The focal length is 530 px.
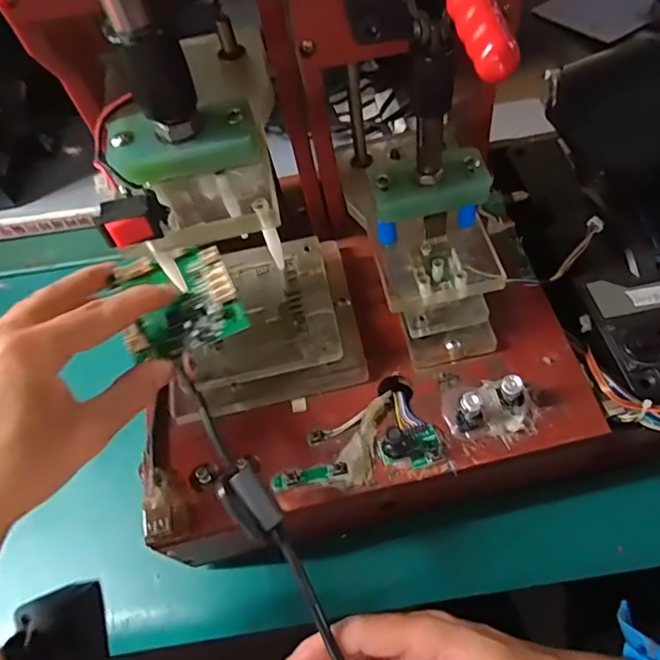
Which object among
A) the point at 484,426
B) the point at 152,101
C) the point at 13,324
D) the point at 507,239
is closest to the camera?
the point at 152,101

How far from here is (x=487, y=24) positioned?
15.4 centimetres

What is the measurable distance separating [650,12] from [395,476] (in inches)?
22.85

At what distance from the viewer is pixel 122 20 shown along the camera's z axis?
7.46 inches

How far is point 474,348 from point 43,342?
0.694ft

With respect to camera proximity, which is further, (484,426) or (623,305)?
(623,305)

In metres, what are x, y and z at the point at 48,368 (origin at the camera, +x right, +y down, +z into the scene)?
(-0.110, 0.016, 0.220)

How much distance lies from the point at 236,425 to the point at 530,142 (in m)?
0.30

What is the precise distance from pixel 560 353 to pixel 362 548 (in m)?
0.17

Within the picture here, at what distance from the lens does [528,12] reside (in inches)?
23.21

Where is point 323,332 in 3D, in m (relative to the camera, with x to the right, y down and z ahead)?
(-0.002, 0.002, 0.297)

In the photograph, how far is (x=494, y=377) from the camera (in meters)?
0.30

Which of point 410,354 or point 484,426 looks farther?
point 410,354

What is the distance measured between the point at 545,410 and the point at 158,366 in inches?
7.91

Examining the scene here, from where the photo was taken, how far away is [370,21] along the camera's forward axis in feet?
0.73

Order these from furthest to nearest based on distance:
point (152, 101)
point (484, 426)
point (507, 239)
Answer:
1. point (507, 239)
2. point (484, 426)
3. point (152, 101)

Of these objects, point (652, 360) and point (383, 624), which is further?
point (652, 360)

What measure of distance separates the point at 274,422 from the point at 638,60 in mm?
317

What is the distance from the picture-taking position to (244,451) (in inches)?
11.61

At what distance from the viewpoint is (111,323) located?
242mm

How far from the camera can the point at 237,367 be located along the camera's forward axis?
29.4 cm

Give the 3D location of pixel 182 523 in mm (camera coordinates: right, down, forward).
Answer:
(-74, 100, 275)

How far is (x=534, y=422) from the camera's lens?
27.5cm
